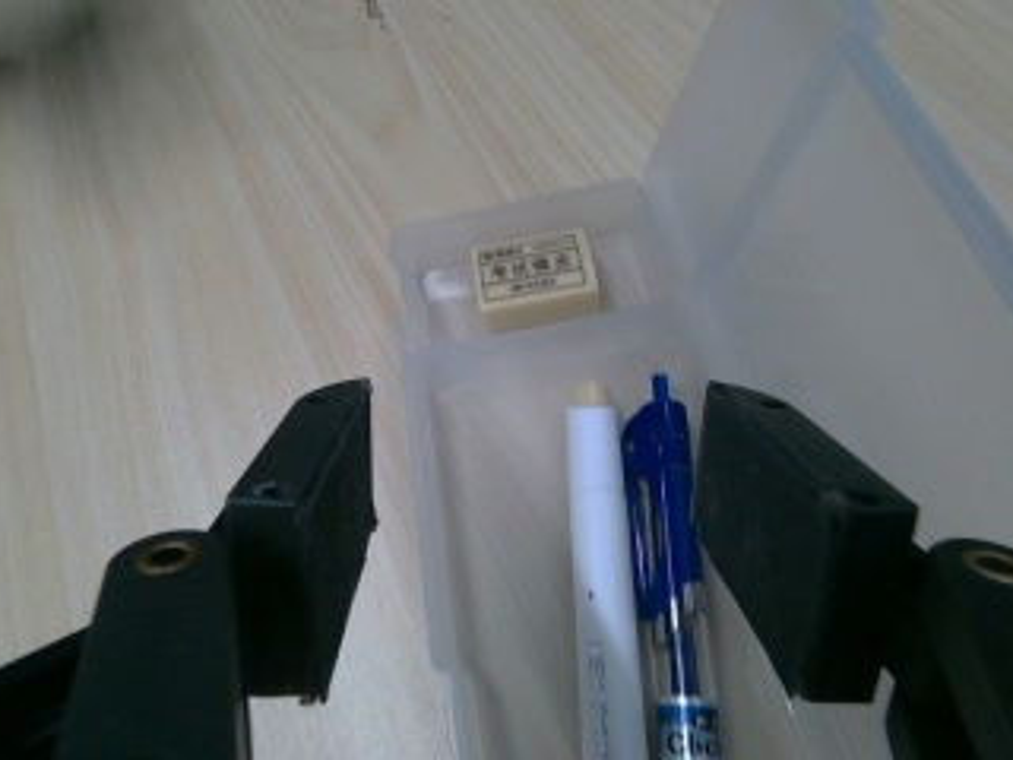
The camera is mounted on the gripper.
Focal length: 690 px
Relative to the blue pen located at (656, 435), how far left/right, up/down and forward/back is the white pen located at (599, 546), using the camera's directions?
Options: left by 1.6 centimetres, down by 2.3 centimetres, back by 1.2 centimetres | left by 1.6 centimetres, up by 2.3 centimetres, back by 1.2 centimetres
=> left by 1.6 centimetres, down by 2.3 centimetres, back by 1.2 centimetres
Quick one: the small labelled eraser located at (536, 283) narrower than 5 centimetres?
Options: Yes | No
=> Yes
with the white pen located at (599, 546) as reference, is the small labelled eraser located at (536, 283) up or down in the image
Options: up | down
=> up
